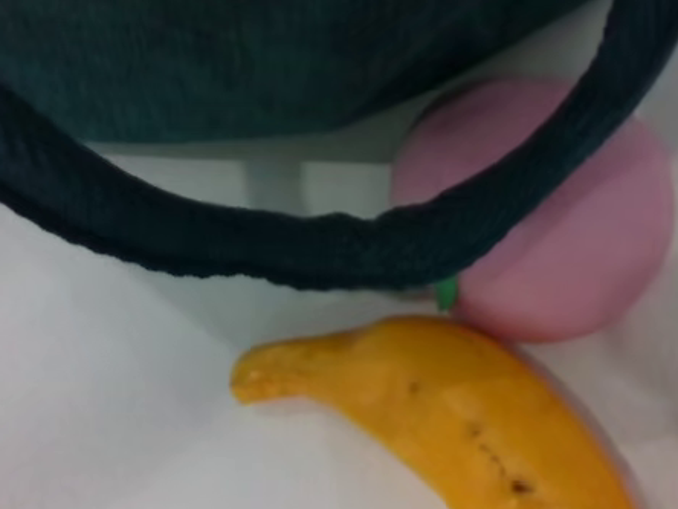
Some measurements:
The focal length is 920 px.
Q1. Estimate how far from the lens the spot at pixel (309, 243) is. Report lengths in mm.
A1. 164 mm

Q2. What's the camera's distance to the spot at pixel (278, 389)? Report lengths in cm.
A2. 21.8 cm

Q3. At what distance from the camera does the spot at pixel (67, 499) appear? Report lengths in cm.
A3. 22.8 cm

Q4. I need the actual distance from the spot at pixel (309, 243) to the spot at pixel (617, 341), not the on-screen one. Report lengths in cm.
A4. 9.8 cm

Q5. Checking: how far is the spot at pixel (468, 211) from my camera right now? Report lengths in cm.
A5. 16.7 cm

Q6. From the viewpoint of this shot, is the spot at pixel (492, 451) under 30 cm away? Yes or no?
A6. yes

